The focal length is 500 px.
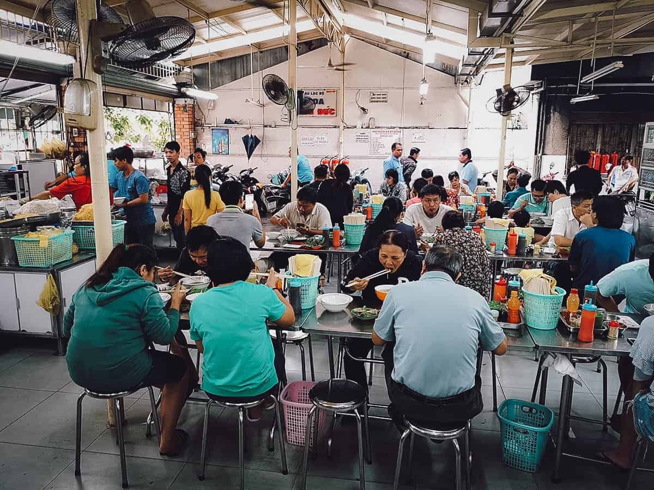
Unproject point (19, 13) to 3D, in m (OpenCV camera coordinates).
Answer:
(-4.08, -3.08, 6.62)

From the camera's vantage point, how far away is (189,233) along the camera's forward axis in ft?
11.4

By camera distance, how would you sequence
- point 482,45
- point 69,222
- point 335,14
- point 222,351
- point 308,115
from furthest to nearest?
point 308,115
point 335,14
point 482,45
point 69,222
point 222,351

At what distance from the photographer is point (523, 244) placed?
4.79m

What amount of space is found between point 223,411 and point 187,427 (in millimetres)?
274

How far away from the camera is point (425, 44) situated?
655 centimetres

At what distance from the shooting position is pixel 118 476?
280 cm

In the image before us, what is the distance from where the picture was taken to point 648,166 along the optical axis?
7457mm

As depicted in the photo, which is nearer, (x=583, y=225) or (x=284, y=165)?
(x=583, y=225)

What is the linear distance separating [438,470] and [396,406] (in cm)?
72

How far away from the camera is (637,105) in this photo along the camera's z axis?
10.6 m

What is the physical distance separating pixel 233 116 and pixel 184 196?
886 cm

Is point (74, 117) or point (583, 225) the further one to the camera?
point (583, 225)

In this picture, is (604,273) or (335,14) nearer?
(604,273)

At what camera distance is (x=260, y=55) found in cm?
1293

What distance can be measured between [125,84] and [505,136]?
6847mm

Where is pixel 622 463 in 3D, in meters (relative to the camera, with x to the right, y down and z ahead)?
(1.66, 1.23, 2.80)

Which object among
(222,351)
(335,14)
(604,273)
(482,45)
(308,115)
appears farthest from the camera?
(308,115)

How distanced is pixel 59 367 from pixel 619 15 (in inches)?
316

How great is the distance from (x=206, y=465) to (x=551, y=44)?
7614mm

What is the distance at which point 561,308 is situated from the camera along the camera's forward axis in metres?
3.12

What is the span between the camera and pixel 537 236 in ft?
17.9

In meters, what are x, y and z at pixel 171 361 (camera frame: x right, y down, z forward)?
(-0.91, 0.68, 2.93)
